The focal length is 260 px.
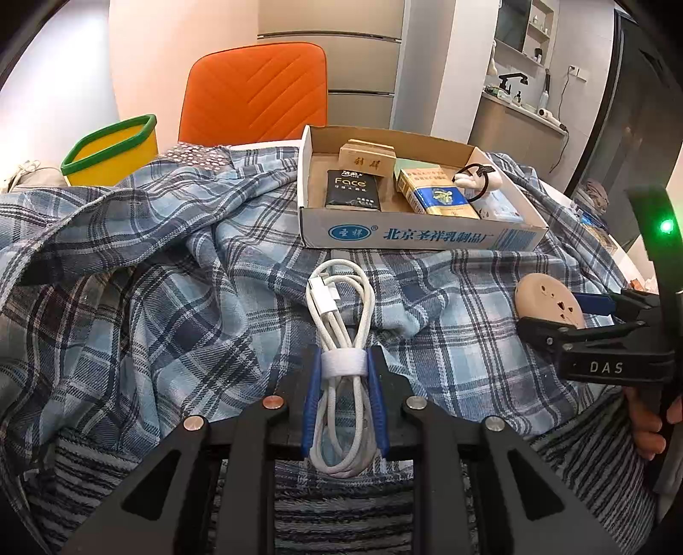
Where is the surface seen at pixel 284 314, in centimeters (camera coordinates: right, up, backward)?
(-3.6, -1.9, -16.4)

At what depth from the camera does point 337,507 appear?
72mm

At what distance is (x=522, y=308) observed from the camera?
0.17m

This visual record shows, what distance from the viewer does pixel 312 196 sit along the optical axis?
9.46 inches

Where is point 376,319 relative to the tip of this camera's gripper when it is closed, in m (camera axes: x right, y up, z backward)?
(0.021, 0.015, -0.020)

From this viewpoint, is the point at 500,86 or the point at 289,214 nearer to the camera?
the point at 289,214

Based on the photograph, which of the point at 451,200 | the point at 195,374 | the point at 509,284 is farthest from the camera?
the point at 451,200

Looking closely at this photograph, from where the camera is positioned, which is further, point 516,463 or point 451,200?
point 451,200

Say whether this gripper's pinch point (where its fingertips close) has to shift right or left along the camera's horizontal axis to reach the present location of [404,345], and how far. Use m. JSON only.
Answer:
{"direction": "right", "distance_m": 0.040}

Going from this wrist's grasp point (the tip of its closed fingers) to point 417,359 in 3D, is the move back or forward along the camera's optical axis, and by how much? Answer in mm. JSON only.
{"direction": "forward", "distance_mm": 23}

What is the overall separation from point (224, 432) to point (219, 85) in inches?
26.08

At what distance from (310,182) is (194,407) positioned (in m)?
0.23

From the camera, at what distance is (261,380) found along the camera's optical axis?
0.13 metres

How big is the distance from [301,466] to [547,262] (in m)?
0.27

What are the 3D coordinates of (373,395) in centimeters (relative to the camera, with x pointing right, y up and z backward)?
(1.2, -4.0, -8.8)

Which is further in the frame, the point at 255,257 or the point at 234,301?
the point at 255,257

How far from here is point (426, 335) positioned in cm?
16.5

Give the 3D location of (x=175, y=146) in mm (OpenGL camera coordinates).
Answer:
(-222, 186, -265)

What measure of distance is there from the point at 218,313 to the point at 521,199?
31.5 centimetres

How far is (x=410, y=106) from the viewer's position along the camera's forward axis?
1.16 metres

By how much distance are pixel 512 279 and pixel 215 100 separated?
66.0cm

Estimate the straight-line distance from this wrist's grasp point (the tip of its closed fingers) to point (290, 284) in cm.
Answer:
5.6

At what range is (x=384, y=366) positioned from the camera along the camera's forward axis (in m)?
0.10

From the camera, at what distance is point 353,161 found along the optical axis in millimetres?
238

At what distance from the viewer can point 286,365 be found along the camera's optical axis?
0.13 meters

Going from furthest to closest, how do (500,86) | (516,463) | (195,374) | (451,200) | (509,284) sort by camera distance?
(500,86), (451,200), (509,284), (195,374), (516,463)

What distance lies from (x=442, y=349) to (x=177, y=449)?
15.4 centimetres
